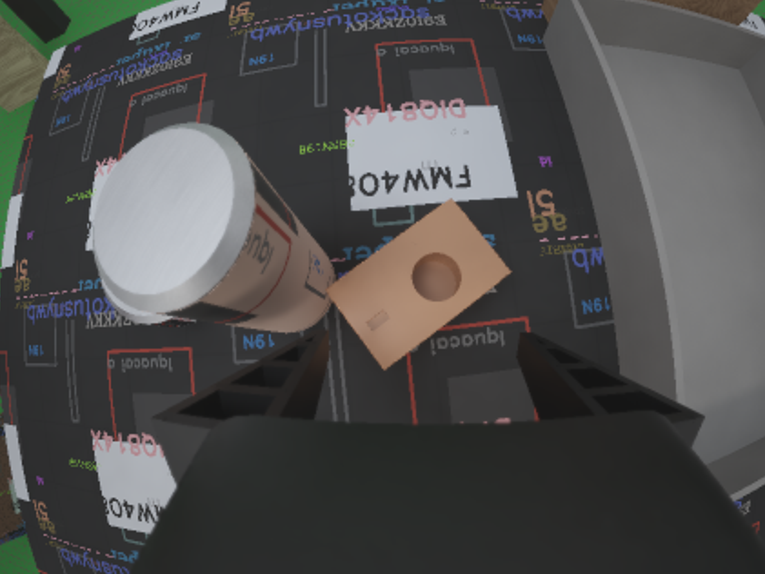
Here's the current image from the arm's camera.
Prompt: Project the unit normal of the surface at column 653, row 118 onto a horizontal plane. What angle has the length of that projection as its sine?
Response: Around 0°

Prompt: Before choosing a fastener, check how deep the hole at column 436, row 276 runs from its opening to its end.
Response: Around 2.0 centimetres

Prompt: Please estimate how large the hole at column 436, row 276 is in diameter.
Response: Around 2.3 centimetres

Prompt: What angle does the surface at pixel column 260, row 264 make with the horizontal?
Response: Around 90°

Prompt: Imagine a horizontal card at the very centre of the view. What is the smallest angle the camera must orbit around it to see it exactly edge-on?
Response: Around 81°

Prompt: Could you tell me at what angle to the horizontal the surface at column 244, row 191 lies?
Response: Around 47°

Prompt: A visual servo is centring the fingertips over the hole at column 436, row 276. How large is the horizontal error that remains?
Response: Around 3.2 centimetres

